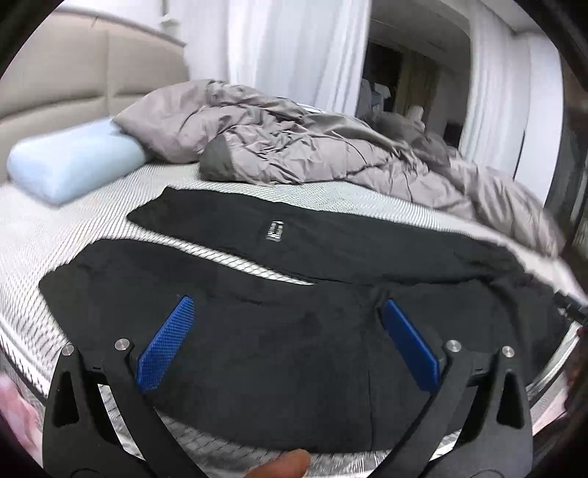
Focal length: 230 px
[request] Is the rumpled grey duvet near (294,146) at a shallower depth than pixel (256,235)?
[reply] No.
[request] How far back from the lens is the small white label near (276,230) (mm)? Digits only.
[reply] 345
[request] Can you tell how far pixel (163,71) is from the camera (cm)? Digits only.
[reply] 106.5
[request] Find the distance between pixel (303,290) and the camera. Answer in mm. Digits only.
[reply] 252
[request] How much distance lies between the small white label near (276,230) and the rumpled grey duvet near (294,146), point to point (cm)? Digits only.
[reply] 45.4
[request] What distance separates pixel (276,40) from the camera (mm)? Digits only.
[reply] 1332
